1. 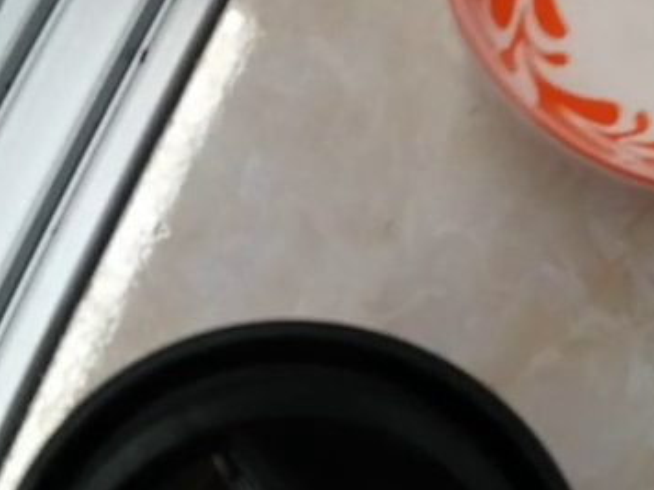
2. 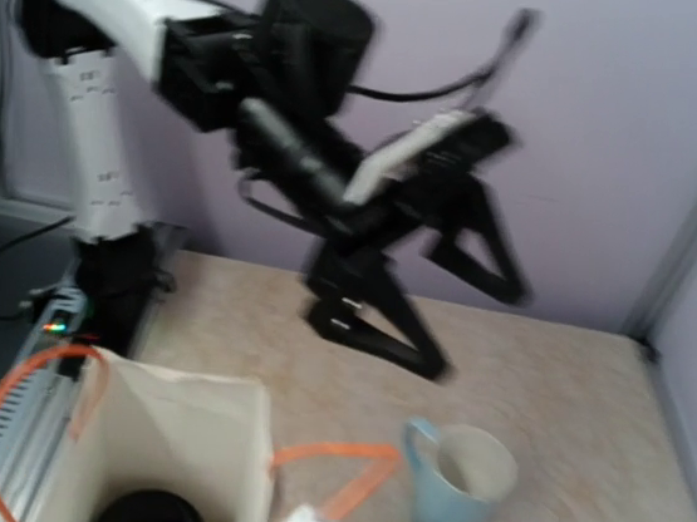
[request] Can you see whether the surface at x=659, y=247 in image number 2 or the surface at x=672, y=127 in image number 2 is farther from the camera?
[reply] The surface at x=659, y=247 in image number 2
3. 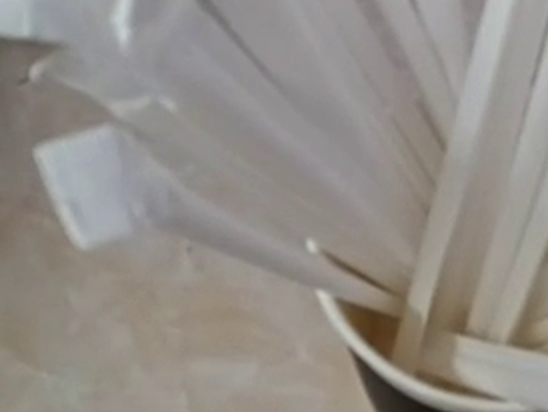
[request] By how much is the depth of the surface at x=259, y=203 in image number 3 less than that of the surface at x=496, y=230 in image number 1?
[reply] 0.051 m
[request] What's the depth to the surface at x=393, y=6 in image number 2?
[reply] 0.727 m
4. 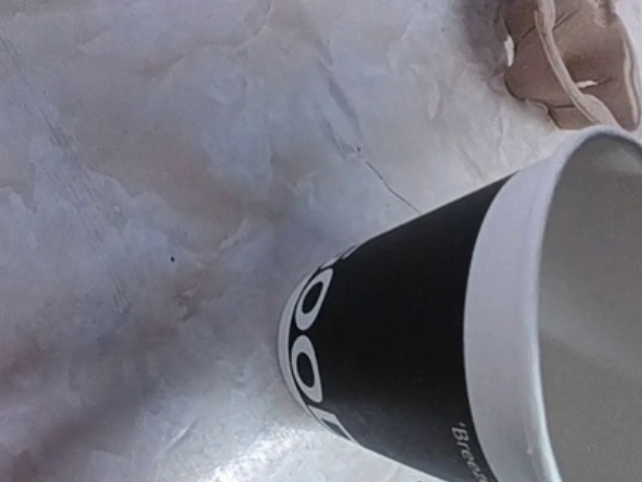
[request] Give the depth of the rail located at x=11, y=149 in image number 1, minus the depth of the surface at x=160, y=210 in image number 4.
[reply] 0.094 m
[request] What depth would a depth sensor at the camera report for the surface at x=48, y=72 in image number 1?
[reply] 0.257 m
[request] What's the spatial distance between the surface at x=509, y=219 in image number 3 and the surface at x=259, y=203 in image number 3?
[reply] 0.069 m
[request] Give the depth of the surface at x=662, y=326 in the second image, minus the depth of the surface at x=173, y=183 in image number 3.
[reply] 0.818 m
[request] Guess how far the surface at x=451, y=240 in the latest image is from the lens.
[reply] 0.097 m
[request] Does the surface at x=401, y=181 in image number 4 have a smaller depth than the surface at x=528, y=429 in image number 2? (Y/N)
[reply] Y
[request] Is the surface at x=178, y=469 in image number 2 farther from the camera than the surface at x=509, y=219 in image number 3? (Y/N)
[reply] Y
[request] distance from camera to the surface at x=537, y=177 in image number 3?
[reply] 0.224 m
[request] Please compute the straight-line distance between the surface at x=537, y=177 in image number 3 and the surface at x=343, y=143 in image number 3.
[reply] 0.048 m
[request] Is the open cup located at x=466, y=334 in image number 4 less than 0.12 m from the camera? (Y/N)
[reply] Y
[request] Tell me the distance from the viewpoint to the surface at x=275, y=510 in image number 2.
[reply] 0.618 m
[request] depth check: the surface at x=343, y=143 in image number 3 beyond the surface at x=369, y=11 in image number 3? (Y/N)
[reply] N
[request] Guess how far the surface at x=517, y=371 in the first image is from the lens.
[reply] 0.242 m
